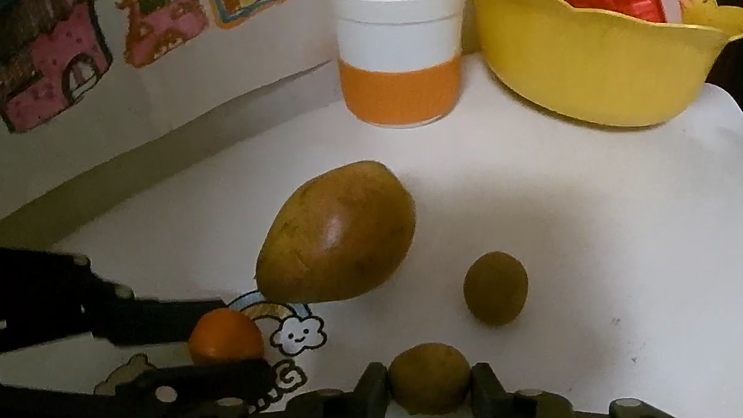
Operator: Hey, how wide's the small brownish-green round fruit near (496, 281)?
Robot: 27 millimetres
